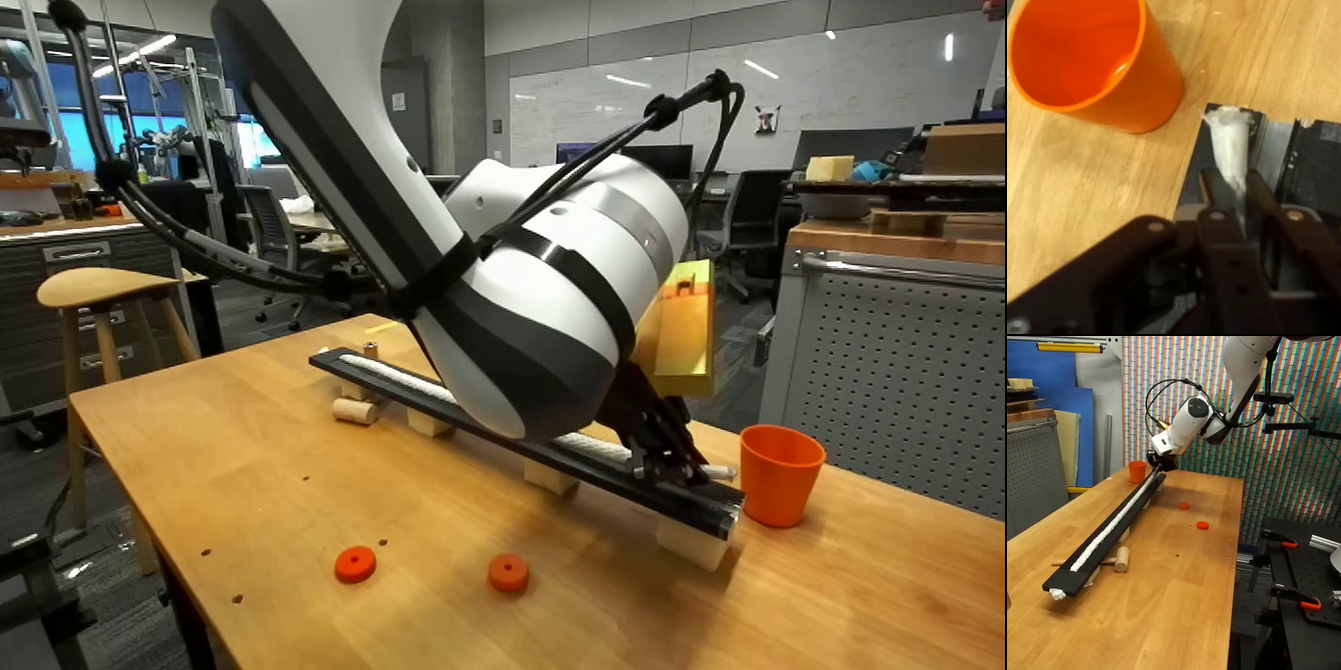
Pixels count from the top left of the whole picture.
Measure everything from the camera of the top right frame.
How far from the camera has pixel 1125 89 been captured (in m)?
0.19

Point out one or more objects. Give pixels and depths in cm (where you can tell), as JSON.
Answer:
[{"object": "orange cup", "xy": [1094, 44], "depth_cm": 25.7}, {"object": "board", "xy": [1320, 173], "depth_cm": 17.3}, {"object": "rope", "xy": [1231, 140]}]

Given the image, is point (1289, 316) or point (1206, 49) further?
point (1206, 49)

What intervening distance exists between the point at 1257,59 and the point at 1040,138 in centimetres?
15.7

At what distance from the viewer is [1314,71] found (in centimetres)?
24.4

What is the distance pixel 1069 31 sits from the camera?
0.782ft

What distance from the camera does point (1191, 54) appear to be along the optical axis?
272 millimetres

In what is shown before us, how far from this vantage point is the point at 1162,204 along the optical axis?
26.1cm

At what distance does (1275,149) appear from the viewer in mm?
183

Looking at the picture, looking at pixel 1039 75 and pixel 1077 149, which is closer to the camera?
pixel 1039 75

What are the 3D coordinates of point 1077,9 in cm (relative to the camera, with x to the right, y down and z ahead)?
(-5.2, -8.5, 22.9)

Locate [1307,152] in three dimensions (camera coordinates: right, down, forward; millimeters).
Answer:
(53, -6, 176)

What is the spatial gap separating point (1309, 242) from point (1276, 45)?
0.17 meters

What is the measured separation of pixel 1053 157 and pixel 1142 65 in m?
0.13

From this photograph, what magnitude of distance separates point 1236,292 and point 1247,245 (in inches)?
0.82

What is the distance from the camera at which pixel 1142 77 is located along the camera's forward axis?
19.8cm

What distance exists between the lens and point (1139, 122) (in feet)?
0.79

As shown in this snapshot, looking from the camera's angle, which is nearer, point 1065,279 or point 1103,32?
point 1065,279
